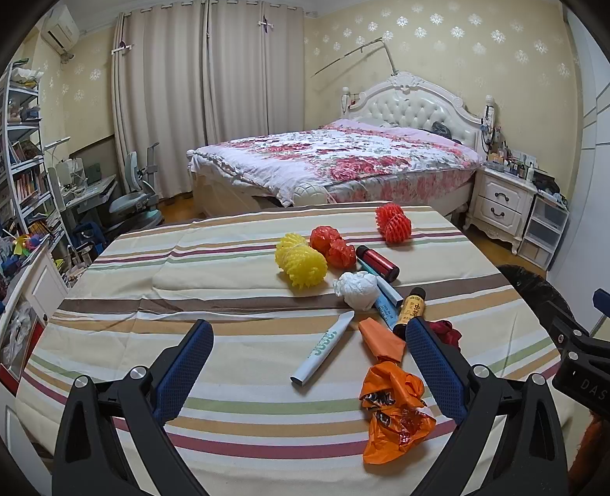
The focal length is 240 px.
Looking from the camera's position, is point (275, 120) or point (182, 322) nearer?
point (182, 322)

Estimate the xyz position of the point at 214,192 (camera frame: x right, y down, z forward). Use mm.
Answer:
(-634, -389, 1564)

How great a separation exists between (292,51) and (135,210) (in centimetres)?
280.2

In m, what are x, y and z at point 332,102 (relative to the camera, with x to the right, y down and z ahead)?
(0.373, -2.037, 2.885)

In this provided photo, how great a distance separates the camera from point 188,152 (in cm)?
190.2

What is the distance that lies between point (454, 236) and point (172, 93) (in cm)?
293.0

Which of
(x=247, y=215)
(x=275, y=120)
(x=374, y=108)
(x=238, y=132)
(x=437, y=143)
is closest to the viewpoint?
(x=247, y=215)

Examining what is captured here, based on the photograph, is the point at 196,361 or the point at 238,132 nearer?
the point at 196,361

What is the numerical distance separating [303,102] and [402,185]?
9.094 ft

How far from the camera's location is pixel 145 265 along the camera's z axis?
0.356 metres

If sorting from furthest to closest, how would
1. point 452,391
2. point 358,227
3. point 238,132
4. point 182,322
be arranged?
point 238,132, point 358,227, point 182,322, point 452,391

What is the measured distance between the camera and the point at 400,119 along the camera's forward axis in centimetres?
212.7

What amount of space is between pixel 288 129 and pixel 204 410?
11.079 ft

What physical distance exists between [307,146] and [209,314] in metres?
1.168

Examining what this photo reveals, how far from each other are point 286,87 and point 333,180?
2.807 metres

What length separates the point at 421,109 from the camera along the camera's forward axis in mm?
1890

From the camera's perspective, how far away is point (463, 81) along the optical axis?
4.767 ft

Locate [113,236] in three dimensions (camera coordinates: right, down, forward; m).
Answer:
(-1.863, -0.128, 1.767)

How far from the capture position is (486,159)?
5.134 feet

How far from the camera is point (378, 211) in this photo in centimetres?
38.3

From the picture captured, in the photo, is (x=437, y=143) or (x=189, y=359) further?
(x=437, y=143)

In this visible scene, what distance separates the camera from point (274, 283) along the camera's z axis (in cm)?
30.8

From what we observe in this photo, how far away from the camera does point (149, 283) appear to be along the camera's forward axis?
0.311m
